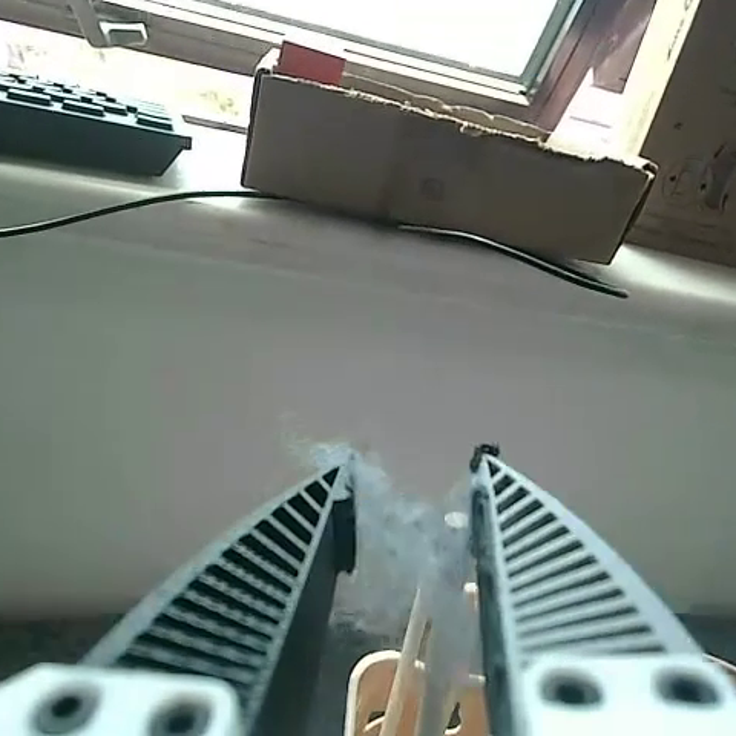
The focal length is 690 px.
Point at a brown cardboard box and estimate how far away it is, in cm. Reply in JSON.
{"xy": [443, 169], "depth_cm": 30.9}
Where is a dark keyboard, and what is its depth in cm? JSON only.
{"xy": [28, 115], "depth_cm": 27.4}
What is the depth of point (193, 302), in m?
0.34
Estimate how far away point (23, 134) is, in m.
0.28
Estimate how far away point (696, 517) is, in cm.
49.0
